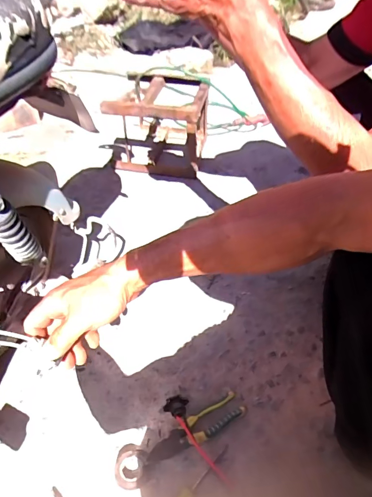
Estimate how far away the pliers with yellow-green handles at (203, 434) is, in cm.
63.0
